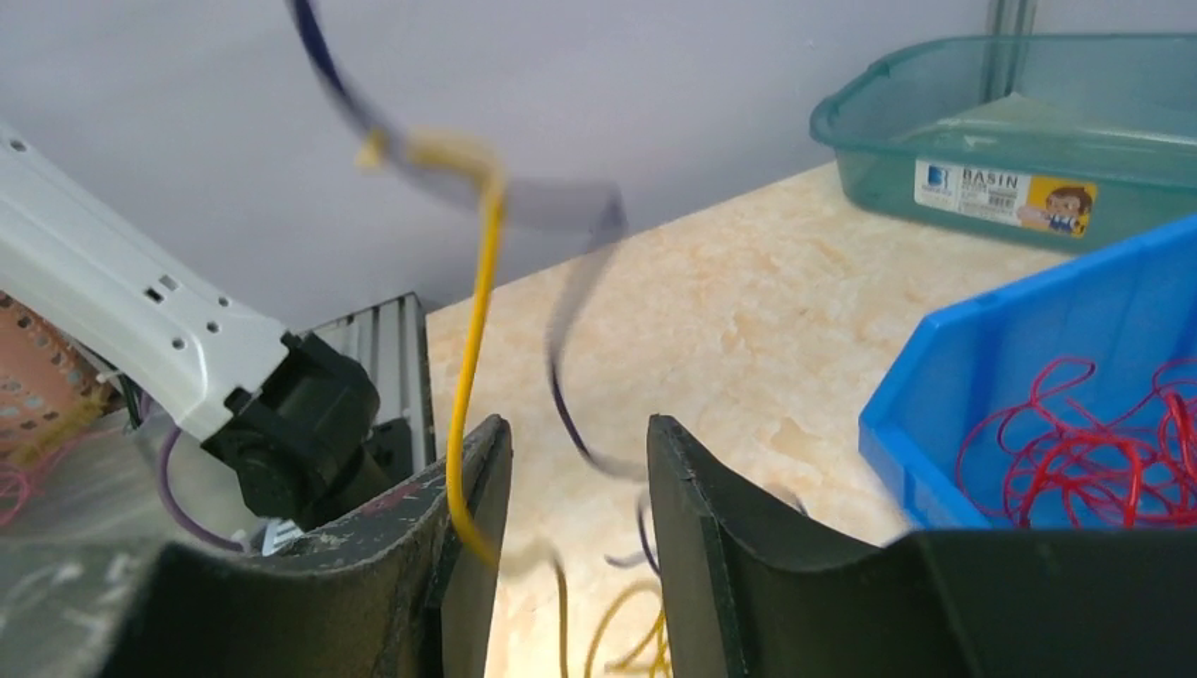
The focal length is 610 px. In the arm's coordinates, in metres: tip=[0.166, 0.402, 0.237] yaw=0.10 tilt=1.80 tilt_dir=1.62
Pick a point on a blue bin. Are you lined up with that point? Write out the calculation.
Blue bin: pixel (1103, 310)
Where the gripper would land if it went straight down: below the picture
Error right in the picture ≈ 0.247 m
Error up in the picture ≈ 0.157 m
Picture right, in the arm's axes = (cos(yaw), sin(yaw)) = (cos(0.10), sin(0.10)) = (0.995, 0.100)
Picture up, in the arm's axes = (-sin(yaw), cos(yaw)) = (-0.100, 0.995)
Move = error right × picture right + error up × picture up = 0.247 × (0.995, 0.100) + 0.157 × (-0.100, 0.995) = (0.230, 0.181) m
Goal = tip + move = (0.166, 0.402) + (0.230, 0.181) = (0.396, 0.583) m
Length of the move = √(0.230² + 0.181²) = 0.293 m
Lined up (within 0.02 m)? 0.293 ≥ 0.02, so no
